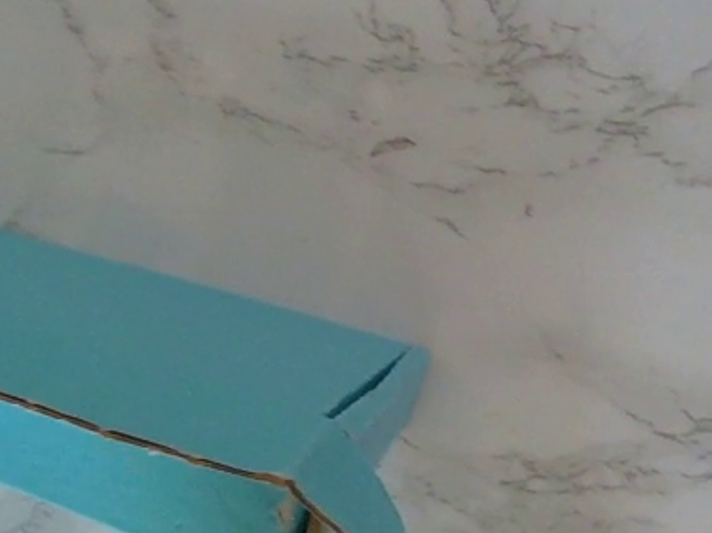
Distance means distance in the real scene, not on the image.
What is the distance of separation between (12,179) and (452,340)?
17.4cm

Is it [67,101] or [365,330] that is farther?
[67,101]

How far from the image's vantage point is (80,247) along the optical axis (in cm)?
26.7

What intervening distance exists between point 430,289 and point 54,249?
0.436ft

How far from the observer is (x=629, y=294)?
0.771 feet

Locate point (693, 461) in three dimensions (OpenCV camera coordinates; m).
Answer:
(0.100, 0.058, 0.226)

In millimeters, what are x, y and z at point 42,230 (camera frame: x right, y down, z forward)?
(-116, -14, 271)

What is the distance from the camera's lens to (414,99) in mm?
253

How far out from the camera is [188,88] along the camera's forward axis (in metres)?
0.267

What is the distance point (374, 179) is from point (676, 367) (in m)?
0.110

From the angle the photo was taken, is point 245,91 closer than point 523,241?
No

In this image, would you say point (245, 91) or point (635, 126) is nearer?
point (635, 126)

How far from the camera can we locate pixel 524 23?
0.820ft

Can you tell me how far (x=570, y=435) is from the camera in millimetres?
233

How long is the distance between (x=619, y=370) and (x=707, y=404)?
0.086 feet

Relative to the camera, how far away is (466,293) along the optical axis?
24.3 centimetres

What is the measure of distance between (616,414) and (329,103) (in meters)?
0.136

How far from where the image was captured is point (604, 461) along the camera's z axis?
0.230 m

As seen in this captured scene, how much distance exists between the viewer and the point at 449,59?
25.3 cm

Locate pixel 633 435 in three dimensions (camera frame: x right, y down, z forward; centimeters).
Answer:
(8.4, 5.1, 23.0)

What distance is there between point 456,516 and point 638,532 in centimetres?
5.4
